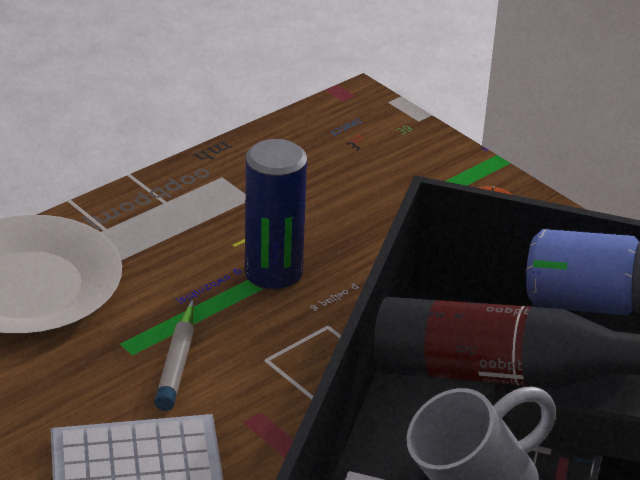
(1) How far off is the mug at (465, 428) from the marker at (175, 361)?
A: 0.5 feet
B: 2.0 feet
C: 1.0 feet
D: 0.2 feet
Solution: C: 1.0 feet
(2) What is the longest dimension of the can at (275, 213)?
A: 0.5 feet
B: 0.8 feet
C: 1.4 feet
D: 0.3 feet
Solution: A: 0.5 feet
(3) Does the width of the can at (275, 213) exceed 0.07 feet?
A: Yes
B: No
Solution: A: Yes
